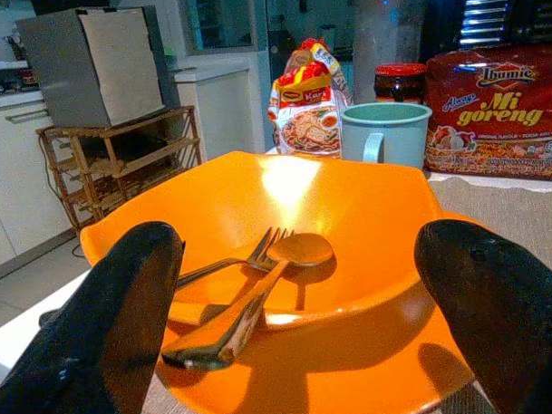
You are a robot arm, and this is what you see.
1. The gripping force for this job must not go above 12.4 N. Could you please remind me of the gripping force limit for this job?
12.4 N
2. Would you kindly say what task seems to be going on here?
The gripper seems to be reaching for or handling the orange dishes on the table.
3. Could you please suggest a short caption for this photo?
Gripper over tableware in a kitchen
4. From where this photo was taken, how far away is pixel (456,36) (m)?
0.485 metres from the camera.
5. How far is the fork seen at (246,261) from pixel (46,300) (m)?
My estimate is 0.138 metres.
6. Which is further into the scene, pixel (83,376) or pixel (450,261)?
Farther: pixel (450,261)
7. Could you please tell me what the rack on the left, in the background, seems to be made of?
It appears to be made of wood.
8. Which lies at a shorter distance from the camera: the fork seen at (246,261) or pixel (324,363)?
Pixel (324,363) is closer to the camera.
